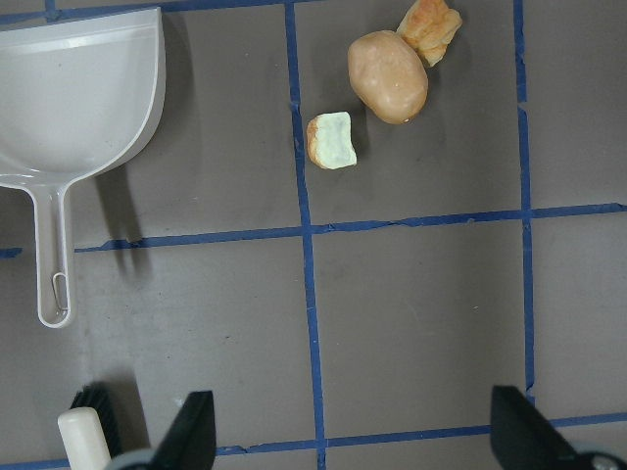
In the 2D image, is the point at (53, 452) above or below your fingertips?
The point at (53, 452) appears below the fingertips in the 2D image.

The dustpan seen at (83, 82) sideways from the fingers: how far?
About 25 centimetres left, I think.

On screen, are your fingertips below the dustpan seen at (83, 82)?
Yes.

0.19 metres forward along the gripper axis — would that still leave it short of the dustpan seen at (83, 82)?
Yes

